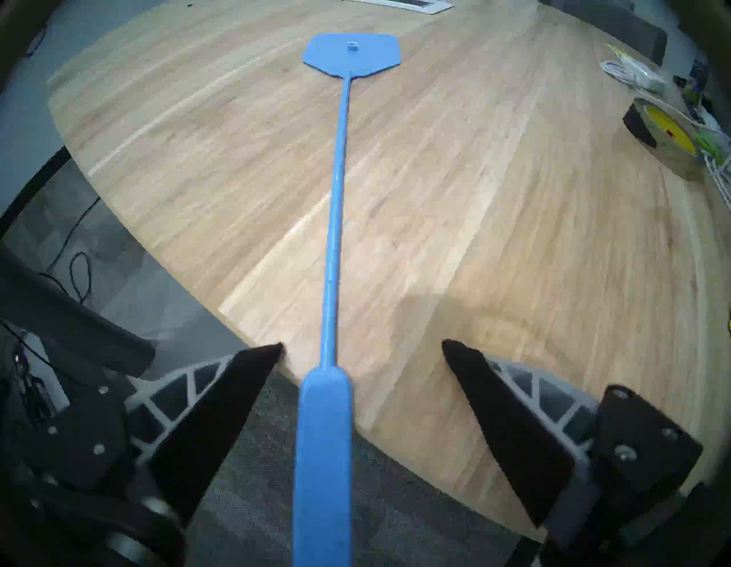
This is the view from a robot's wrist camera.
> Along the viewing direction, how far away is the blue fly swatter seen at (x=351, y=53)? Give it in centimeters. Format: JSON
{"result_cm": 26.9}
> Along the viewing direction, how far away is the point at (x=299, y=16)? Give it in centimeters. Format: JSON
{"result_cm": 35.9}
> Along the viewing direction, how far away is the point at (x=369, y=438)? Give it in centimeters. Format: JSON
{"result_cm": 10.7}
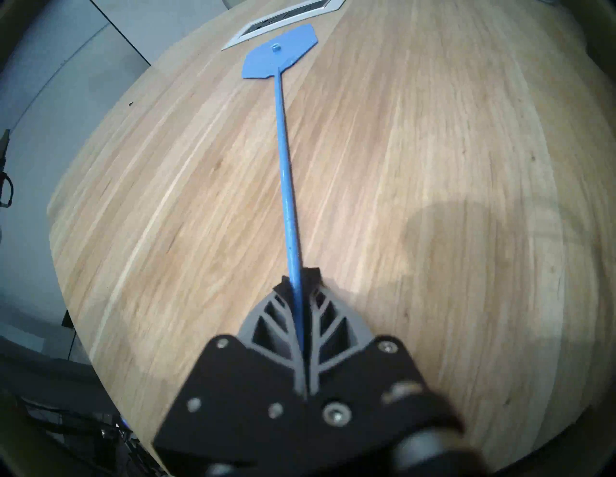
> Along the viewing direction, how far away is the point at (x=479, y=170)? Give it in centimeters. Format: JSON
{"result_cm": 10.8}
> Along the viewing direction, how far away is the point at (x=434, y=49)? Give it in centimeters. Format: JSON
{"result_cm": 16.4}
> Along the viewing direction, how far away is the blue fly swatter seen at (x=278, y=55)? Give it in centimeters. Format: JSON
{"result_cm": 27.0}
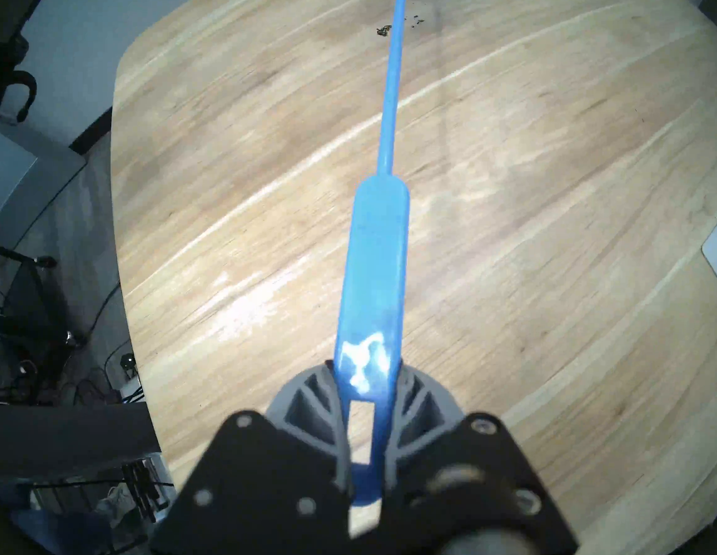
> Along the viewing direction, how far away is the point at (x=475, y=117)? Give it in centimeters. Format: JSON
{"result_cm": 25.9}
> Along the viewing direction, how far away is the point at (x=386, y=219)? Give it in centimeters. Format: JSON
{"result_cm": 12.2}
> Along the viewing direction, how far away is the point at (x=515, y=76)? Give it in centimeters. Format: JSON
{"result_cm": 26.3}
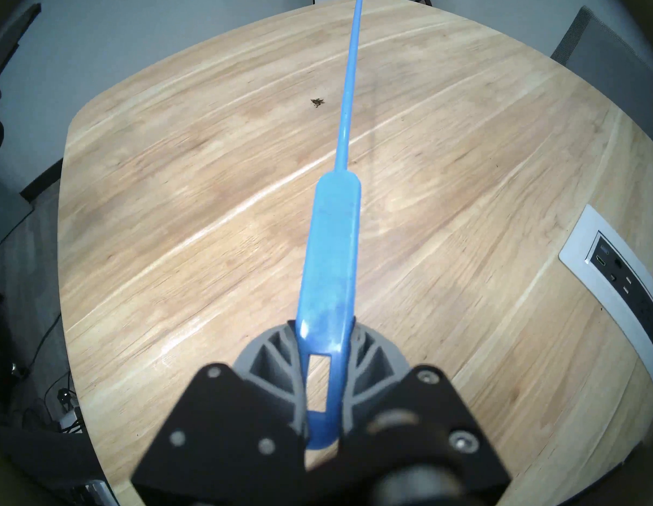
> Along the viewing direction, how far away is the point at (x=426, y=199)? Give it in centimeters. Format: JSON
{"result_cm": 28.9}
> Along the viewing direction, how far away is the point at (x=170, y=74)? Give it in centimeters. Format: JSON
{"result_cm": 44.4}
> Along the viewing direction, how far away is the point at (x=527, y=367)? Give it in centimeters. Format: JSON
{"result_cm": 20.7}
